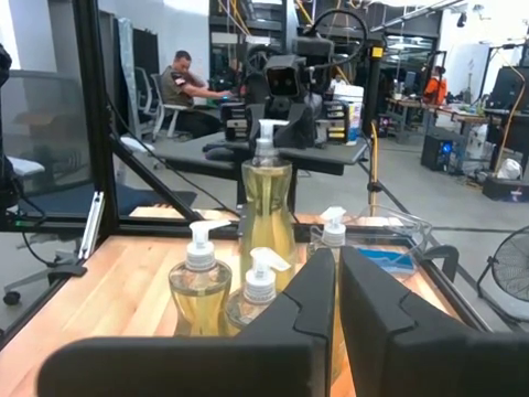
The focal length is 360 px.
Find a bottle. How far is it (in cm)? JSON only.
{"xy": [200, 277], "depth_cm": 35.0}
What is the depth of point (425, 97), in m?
5.826
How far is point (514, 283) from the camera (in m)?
2.065
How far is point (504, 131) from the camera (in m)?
4.481
